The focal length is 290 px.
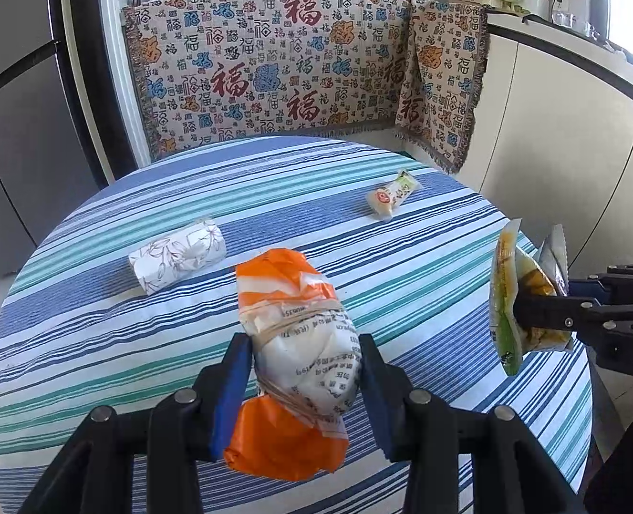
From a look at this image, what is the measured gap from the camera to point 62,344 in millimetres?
179

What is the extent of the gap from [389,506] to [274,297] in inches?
5.73

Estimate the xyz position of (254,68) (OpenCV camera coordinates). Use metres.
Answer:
(-0.186, -0.590, 0.768)

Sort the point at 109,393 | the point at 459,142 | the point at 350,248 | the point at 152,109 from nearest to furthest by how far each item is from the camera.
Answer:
the point at 109,393 → the point at 350,248 → the point at 152,109 → the point at 459,142

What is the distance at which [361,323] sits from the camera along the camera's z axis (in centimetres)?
21.8

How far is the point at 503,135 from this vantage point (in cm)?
70.1

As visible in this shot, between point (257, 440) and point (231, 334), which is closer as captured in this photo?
point (257, 440)

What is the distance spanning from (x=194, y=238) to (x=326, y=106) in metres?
0.903

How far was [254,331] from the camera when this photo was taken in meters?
0.105

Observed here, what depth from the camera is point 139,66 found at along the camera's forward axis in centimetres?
62.1

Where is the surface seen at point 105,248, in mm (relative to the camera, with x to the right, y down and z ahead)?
(-234, -10, 265)

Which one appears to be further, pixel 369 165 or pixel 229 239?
pixel 369 165

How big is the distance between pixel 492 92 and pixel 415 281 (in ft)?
2.660

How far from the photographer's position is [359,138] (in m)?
1.088

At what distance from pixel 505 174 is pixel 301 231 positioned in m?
0.788

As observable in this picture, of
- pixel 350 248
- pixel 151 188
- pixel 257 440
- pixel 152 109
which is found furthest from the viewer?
pixel 152 109

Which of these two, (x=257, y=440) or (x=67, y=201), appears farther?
(x=67, y=201)

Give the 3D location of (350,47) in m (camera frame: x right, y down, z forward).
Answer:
(0.123, -0.705, 0.804)

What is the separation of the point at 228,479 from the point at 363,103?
1125 mm

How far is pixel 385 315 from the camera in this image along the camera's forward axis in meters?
0.224

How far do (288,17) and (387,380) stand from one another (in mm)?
976

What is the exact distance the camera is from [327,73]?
0.854 metres

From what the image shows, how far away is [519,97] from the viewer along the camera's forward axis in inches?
23.10
